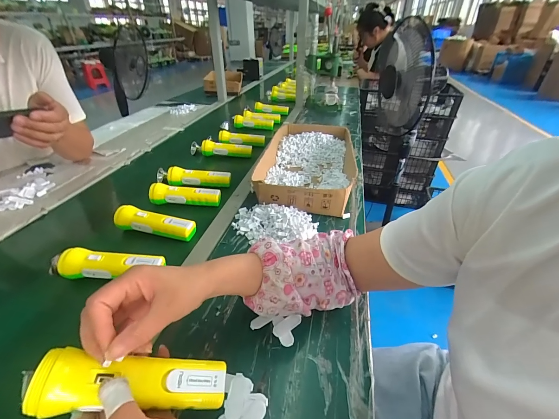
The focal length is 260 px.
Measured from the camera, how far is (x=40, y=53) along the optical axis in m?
0.67

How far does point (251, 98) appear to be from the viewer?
7.216 feet

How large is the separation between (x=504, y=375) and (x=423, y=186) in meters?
1.79

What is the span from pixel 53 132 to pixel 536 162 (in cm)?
74.9

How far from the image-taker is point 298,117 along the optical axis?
1.26 m

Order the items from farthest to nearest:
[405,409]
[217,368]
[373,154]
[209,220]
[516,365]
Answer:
1. [373,154]
2. [209,220]
3. [405,409]
4. [217,368]
5. [516,365]

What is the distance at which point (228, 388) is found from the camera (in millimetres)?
329

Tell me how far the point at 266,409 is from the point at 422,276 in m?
0.24

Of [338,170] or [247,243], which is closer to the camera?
[247,243]

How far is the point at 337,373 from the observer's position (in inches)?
13.77

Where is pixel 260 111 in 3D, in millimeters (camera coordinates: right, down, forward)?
(-90, -471, 1262)

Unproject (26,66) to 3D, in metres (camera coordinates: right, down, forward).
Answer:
(-0.632, -0.356, 0.661)

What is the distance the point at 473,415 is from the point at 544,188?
0.21 meters

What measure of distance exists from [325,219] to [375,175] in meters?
1.40

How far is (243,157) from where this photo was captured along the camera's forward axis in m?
0.90

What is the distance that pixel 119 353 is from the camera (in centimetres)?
23.2

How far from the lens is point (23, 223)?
588mm

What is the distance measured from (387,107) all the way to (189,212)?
1433 millimetres

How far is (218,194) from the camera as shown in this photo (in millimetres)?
652

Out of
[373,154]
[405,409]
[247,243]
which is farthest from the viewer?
[373,154]

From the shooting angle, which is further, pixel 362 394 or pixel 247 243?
pixel 247 243

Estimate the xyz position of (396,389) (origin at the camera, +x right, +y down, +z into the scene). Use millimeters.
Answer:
(178, 272, 399)

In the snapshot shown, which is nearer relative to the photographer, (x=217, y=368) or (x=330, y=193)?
(x=217, y=368)
